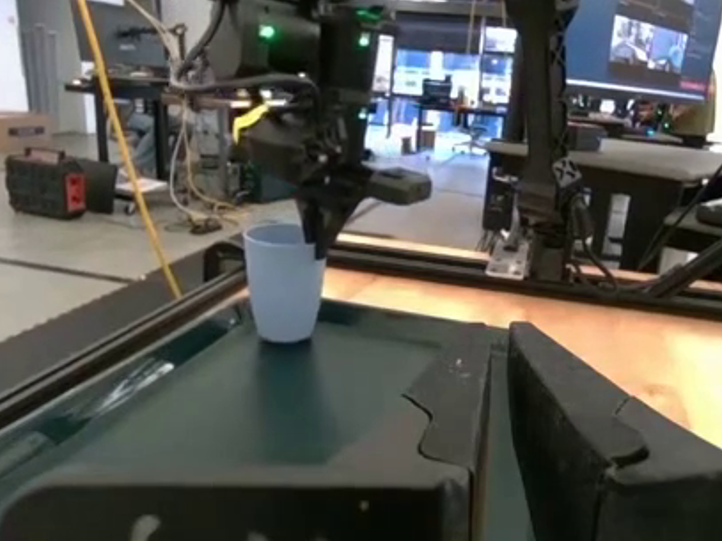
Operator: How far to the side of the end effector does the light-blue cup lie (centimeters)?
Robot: 15.7 cm left
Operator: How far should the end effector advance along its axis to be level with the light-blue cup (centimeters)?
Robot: Approximately 38.5 cm
